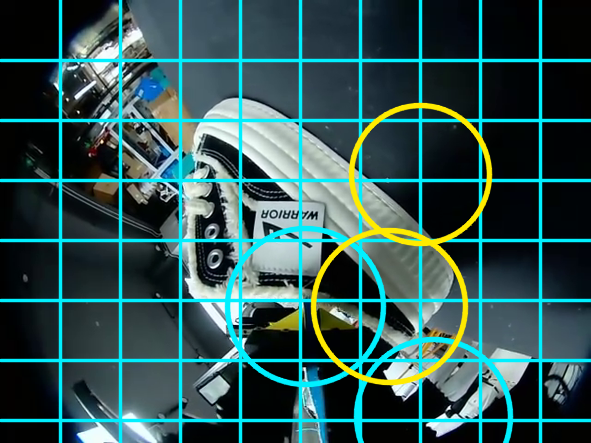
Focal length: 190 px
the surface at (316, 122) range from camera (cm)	8.5
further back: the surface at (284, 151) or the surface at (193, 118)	surface at (193, 118)
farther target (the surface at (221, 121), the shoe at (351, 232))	surface at (221, 121)
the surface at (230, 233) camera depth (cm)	10.4
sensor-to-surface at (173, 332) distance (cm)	202.8
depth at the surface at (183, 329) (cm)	224.6
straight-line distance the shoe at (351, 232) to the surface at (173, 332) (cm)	308.5
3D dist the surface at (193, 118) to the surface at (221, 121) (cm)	45.1
